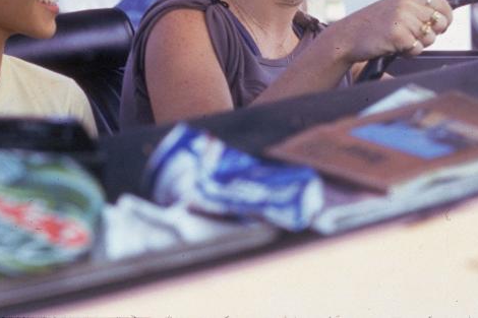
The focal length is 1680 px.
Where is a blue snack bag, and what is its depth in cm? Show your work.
Position in the image: (231, 180)
Endpoints: (147, 162), (322, 204)
Size in pixels = √((322 − 147)² + (204 − 162)²) = 180 px
Real size ≈ 18.7 cm
Distance from the camera = focal length × real size ÷ size in pixels = 1680 × 18.7 ÷ 180 = 174.5 cm
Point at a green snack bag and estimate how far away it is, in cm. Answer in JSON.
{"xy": [14, 212], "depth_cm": 159.2}
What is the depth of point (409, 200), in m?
1.774
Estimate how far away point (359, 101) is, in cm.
191.5
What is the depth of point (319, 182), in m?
1.754
